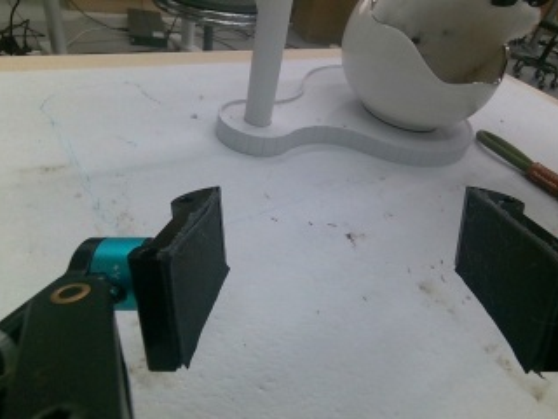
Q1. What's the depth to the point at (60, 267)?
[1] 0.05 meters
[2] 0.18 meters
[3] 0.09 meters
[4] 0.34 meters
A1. 2

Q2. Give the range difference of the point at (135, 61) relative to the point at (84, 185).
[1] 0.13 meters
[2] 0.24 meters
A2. 1

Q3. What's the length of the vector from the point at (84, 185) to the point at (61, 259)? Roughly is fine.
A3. 0.05 meters.

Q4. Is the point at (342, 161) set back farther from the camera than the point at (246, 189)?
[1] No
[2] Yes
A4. 2

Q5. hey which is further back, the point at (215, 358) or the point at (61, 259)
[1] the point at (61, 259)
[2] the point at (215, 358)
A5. 1

